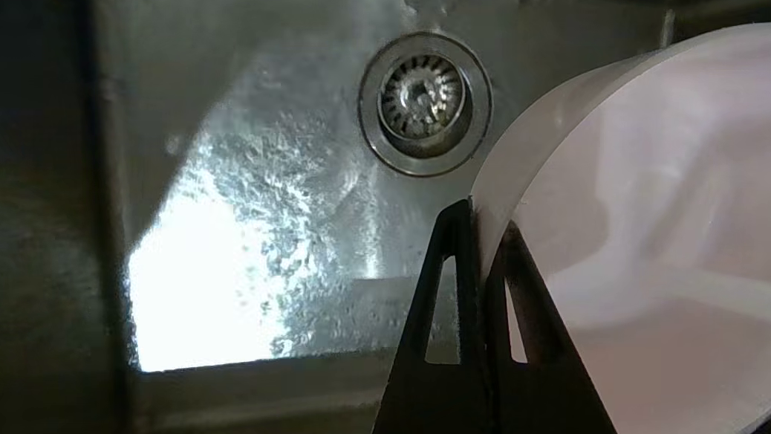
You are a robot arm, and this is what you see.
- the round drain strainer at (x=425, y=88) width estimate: 11.7 centimeters
